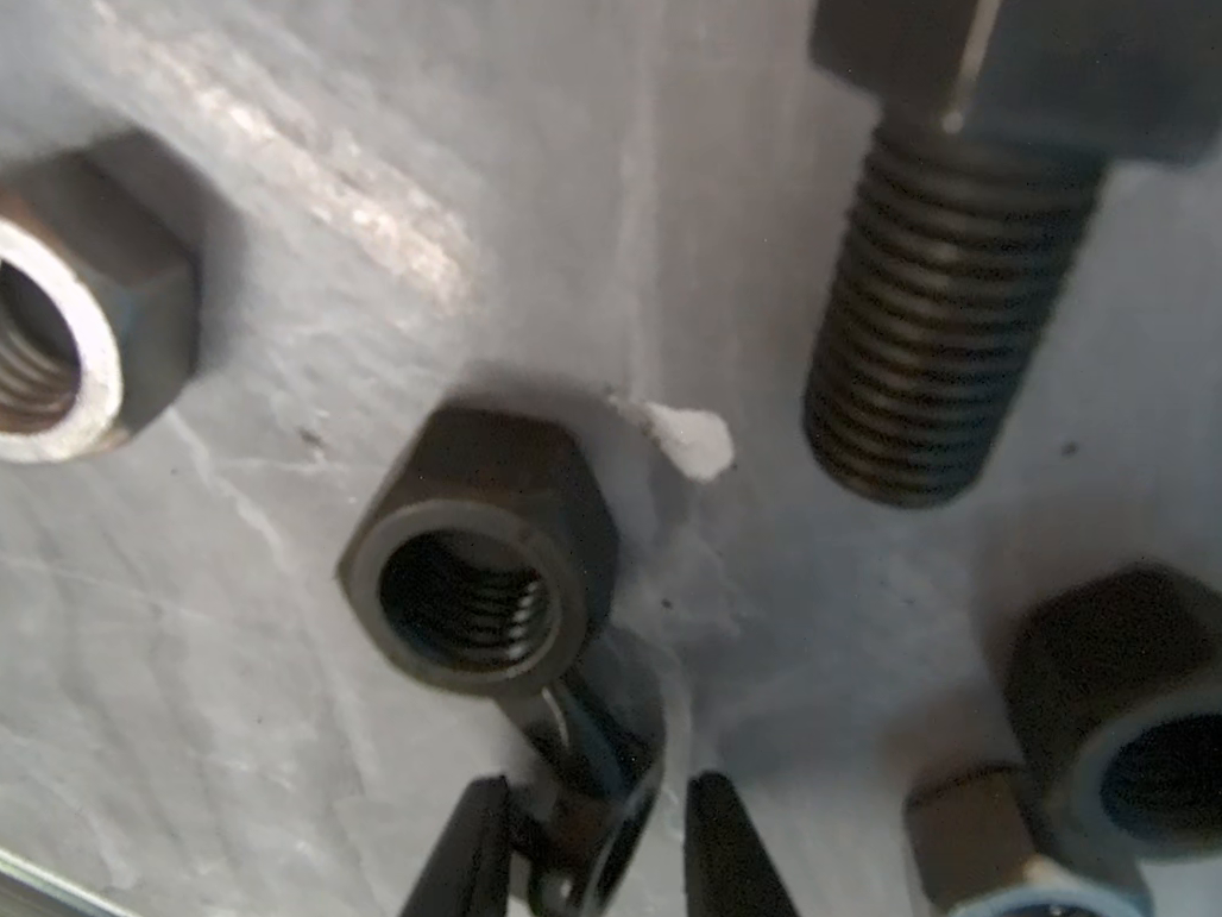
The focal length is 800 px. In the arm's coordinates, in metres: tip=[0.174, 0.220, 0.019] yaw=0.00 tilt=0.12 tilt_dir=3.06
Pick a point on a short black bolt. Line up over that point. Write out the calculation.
Short black bolt: pixel (1046, 26)
Going straight down, the gripper lands at: (589, 817)
Error right in the image ≈ 0.026 m
Error up in the image ≈ 0.083 m
Image right, in the arm's axes = (cos(yaw), sin(yaw)) = (cos(0.00), sin(0.00)) = (1.000, 0.000)
Image up, in the arm's axes = (-sin(yaw), cos(yaw)) = (0.000, 1.000)
Move = error right × image right + error up × image up = 0.026 × (1.000, 0.000) + 0.083 × (0.000, 1.000) = (0.026, 0.083) m
Goal = tip + move = (0.174, 0.220) + (0.026, 0.083) = (0.200, 0.303) m
Length of the move = √(0.026² + 0.083²) = 0.087 m
Lined up already (within 0.02 m)? 0.087 ≥ 0.02, so no
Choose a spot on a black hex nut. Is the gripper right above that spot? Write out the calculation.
Black hex nut: pixel (1173, 759)
Going straight down, the gripper lands at: (589, 817)
Error right in the image ≈ 0.058 m
Error up in the image ≈ 0.019 m
Image right, in the arm's axes = (cos(yaw), sin(yaw)) = (cos(0.00), sin(0.00)) = (1.000, 0.000)
Image up, in the arm's axes = (-sin(yaw), cos(yaw)) = (0.000, 1.000)
Move = error right × image right + error up × image up = 0.058 × (1.000, 0.000) + 0.019 × (0.000, 1.000) = (0.058, 0.019) m
Goal = tip + move = (0.174, 0.220) + (0.058, 0.019) = (0.232, 0.239) m
Length of the move = √(0.058² + 0.019²) = 0.061 m
Lined up (within 0.02 m)? 0.061 ≥ 0.02, so no
